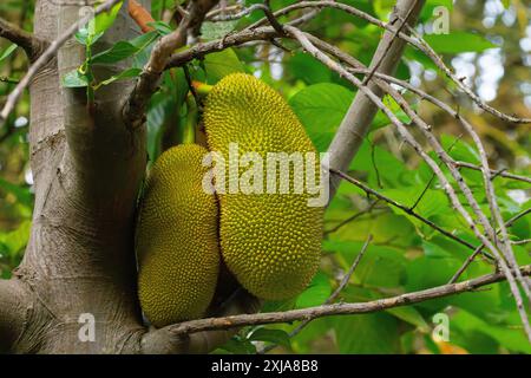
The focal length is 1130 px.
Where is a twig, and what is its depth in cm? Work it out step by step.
Location: (404, 209)
Opposite edges: (330, 168), (492, 259)
Size in pixels = sqrt((492 - 330)^2 + (259 - 168)^2) = 186 px
Physical size ≈ 31.9 cm
Depth = focal length * physical size / size in pixels = 1130 * 31.9 / 186 = 193.8 cm
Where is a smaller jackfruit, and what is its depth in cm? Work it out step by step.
Location: (176, 239)
Opposite edges: (174, 321), (181, 147)
Size in pixels = sqrt((181 - 174)^2 + (321 - 147)^2) = 174 px
Physical size ≈ 29.9 cm
Depth = focal length * physical size / size in pixels = 1130 * 29.9 / 174 = 194.2 cm
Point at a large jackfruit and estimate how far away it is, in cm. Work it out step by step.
Location: (263, 217)
Opposite edges: (240, 73), (282, 298)
Size in pixels = sqrt((282 - 240)^2 + (298 - 73)^2) = 229 px
Physical size ≈ 38.7 cm
Depth = focal length * physical size / size in pixels = 1130 * 38.7 / 229 = 191.0 cm
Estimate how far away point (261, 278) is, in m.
1.904
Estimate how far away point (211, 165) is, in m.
1.972
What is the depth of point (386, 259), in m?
2.653
